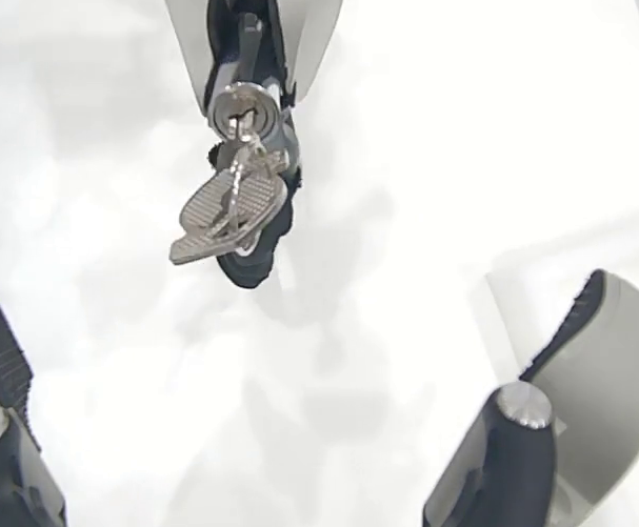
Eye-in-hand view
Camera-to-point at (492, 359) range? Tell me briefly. It's roughly 0.403 m from the lens.
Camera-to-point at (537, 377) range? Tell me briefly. It's roughly 0.085 m from the lens.
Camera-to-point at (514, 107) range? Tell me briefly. It's roughly 0.419 m from the lens.
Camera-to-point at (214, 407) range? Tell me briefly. It's roughly 0.371 m from the lens.
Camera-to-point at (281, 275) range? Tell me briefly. It's roughly 0.386 m from the lens.
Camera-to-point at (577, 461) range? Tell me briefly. It's roughly 0.079 m from the lens.
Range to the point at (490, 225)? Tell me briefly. That's 0.409 m.
